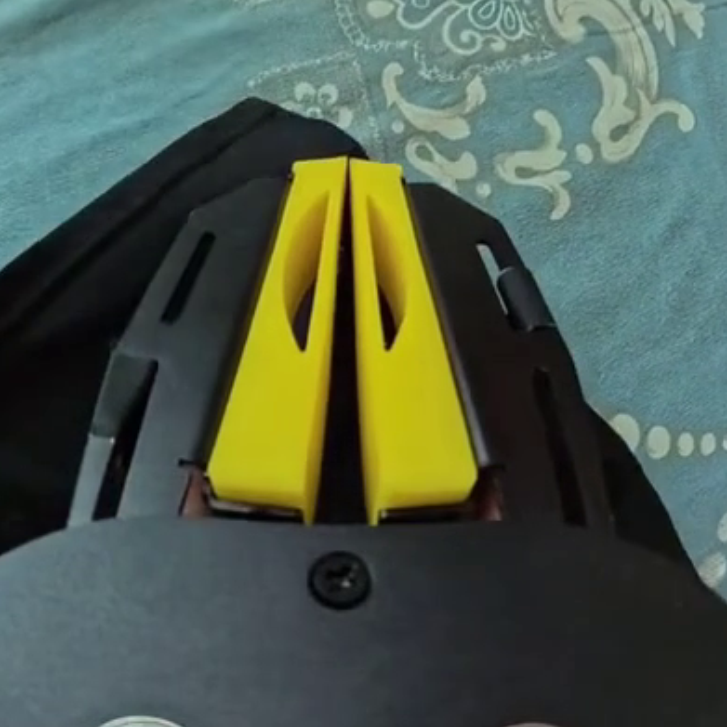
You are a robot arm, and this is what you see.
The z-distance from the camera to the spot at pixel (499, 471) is 70 mm.
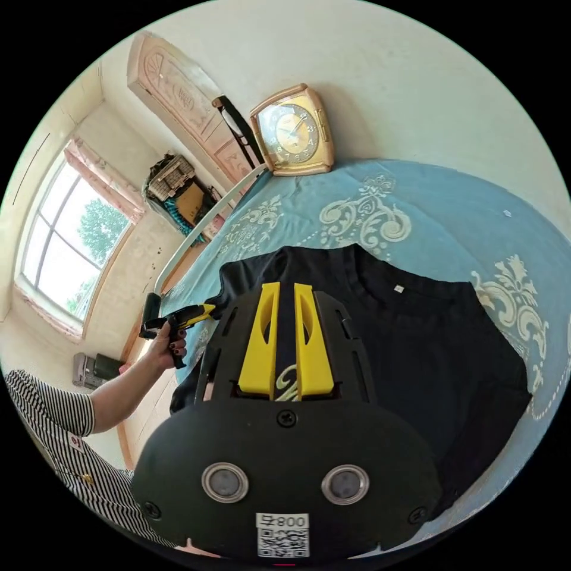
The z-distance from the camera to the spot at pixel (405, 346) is 211 mm.
